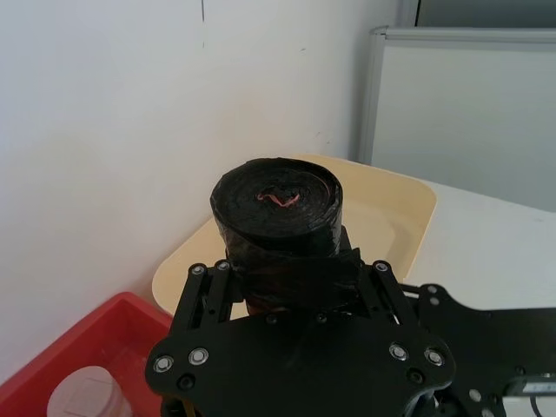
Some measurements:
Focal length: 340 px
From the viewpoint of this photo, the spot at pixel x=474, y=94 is 70.6 centimeters away.
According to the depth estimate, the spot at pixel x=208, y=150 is 47.7 centimeters from the camera.
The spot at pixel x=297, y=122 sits 68.9 centimeters from the camera.
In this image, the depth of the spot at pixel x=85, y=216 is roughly 33.6 centimeters.
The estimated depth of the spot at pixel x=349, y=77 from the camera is 90.7 centimeters.
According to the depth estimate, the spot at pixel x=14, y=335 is 30.1 centimeters from the camera.
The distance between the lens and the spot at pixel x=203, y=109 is 44.5 centimeters.
